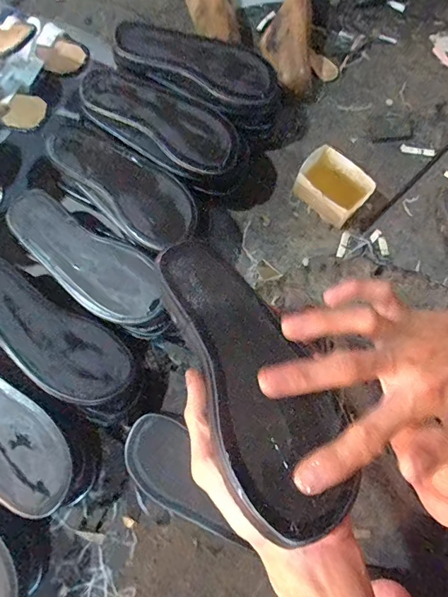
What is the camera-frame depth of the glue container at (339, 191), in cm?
57.2
